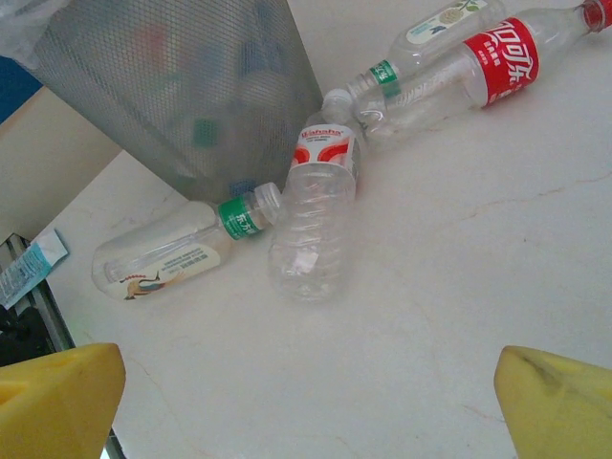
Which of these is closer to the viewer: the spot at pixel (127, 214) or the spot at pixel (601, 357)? the spot at pixel (601, 357)
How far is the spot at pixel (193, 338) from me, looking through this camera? 36.3 centimeters
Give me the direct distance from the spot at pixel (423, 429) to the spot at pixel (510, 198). 19.2 centimeters
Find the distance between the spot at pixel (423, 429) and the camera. 24.6 centimeters
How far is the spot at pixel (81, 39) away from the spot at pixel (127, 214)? 31.6 centimeters
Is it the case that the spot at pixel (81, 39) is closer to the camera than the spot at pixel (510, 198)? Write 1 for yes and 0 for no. 1
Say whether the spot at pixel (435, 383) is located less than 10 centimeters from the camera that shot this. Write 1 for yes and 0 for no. 0
